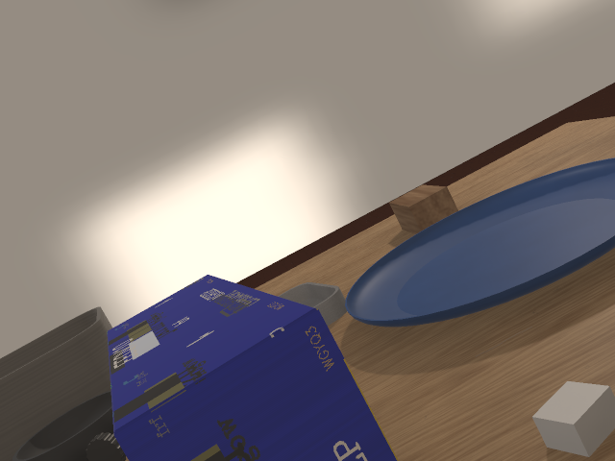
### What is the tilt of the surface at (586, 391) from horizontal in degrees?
0 degrees

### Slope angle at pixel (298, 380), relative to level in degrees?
90 degrees

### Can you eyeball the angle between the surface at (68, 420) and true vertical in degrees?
10 degrees

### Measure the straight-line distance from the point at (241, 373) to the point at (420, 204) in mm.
404 mm

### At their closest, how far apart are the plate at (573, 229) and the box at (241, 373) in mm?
61 mm

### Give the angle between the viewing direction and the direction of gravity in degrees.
82 degrees

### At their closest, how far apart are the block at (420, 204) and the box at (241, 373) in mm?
230 mm

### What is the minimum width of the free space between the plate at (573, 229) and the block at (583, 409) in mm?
92 mm

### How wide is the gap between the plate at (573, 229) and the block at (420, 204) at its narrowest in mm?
51 mm

